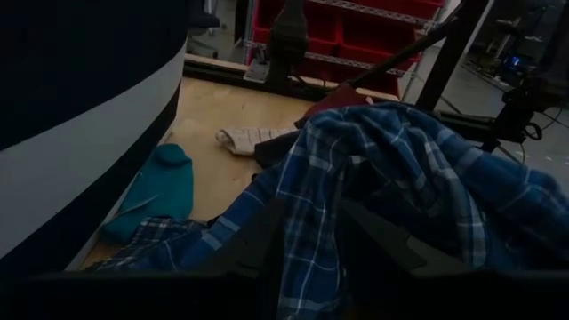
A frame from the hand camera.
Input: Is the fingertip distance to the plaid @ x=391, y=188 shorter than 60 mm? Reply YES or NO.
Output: NO.
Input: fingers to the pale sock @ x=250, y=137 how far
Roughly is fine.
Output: 38 cm.
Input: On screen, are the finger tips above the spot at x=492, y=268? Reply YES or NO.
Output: YES.
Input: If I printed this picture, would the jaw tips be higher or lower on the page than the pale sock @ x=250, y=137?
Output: Lower.
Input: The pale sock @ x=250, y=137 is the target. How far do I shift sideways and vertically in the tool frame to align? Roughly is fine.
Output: Left: 7 cm and down: 7 cm.
